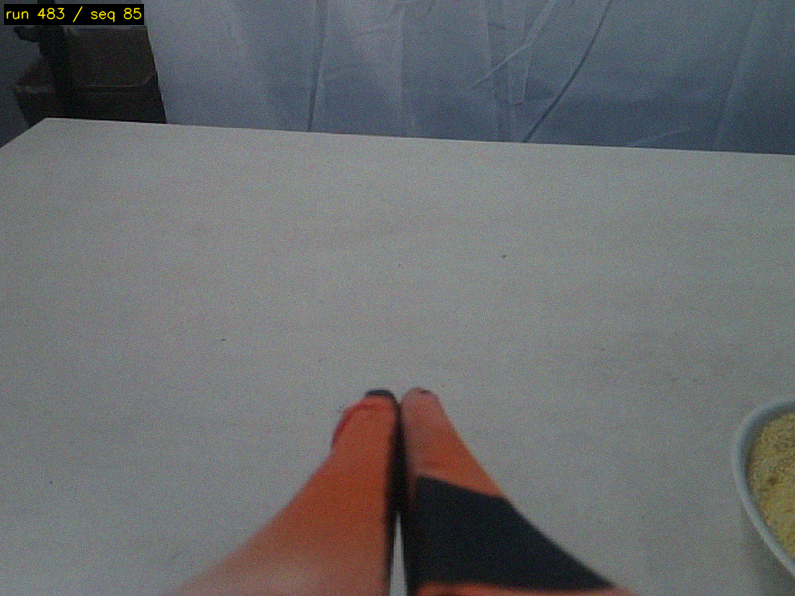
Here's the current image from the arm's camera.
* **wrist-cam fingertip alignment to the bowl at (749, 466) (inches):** 6.5 right; 4.6 down
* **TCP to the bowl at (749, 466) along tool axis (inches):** 5.5
